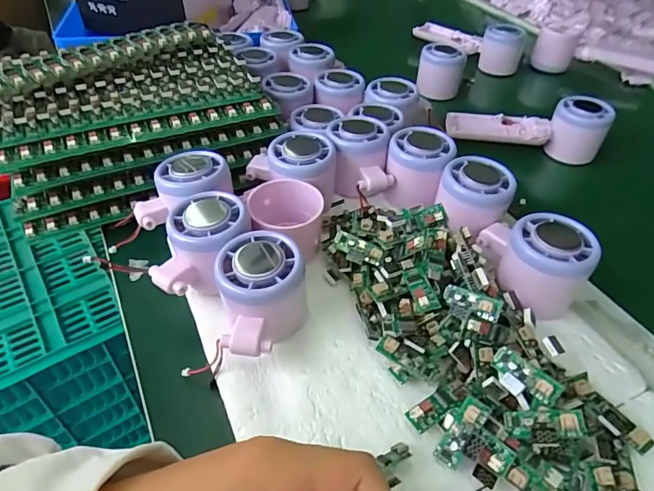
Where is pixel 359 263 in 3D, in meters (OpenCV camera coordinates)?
(0.024, 0.013, 0.330)

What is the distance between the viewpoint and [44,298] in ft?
2.478

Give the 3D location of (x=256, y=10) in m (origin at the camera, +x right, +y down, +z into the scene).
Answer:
(-0.104, -0.348, 0.676)

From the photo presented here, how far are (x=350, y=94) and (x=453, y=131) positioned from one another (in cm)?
11.8

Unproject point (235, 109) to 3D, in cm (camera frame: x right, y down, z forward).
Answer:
(-8.1, -11.9, 40.0)

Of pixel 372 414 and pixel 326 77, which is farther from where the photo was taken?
pixel 326 77

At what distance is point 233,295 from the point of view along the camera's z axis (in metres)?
0.271

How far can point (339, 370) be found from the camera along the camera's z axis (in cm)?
29.1

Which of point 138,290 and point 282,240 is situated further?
point 138,290

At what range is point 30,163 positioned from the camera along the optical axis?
34.1 cm

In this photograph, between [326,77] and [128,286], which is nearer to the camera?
[128,286]

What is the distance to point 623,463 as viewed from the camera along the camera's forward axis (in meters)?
0.249

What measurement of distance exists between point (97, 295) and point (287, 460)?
0.687 metres

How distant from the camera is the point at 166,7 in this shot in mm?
590

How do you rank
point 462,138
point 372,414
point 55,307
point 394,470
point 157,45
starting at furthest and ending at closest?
point 55,307, point 462,138, point 157,45, point 372,414, point 394,470

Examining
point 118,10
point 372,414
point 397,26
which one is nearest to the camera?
point 372,414

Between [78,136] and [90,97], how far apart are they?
4.4 centimetres

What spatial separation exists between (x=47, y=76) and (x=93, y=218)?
0.122m

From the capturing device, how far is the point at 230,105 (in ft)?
1.317

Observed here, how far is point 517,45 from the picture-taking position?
62.5 centimetres

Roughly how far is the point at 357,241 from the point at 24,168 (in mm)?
257

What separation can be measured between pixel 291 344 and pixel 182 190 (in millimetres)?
136

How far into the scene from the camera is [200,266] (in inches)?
12.05
